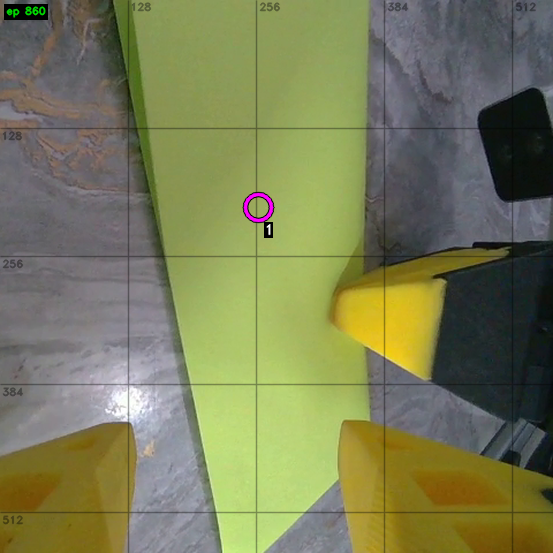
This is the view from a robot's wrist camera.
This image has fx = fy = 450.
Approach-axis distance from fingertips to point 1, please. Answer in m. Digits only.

0.065

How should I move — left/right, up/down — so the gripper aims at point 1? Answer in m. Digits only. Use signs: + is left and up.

(-0.007, +0.031)

